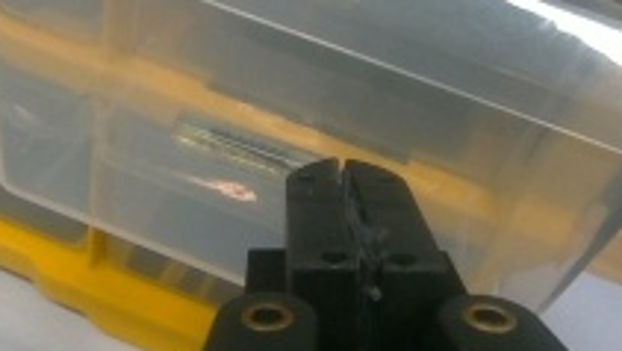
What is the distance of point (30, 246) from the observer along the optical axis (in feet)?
0.792

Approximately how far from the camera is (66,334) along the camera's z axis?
0.245m

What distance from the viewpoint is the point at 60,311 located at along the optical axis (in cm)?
25.2

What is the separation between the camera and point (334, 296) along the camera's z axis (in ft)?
0.265

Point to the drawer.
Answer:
(343, 51)

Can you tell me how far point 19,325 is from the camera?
9.53 inches

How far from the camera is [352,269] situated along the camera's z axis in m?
0.081

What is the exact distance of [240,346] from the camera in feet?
0.219

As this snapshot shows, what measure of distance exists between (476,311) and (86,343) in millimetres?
207

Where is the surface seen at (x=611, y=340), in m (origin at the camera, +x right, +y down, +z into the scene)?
(0.148, 0.082, 0.322)

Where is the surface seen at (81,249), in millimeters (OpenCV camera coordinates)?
(-89, 28, 242)

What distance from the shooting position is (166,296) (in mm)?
240
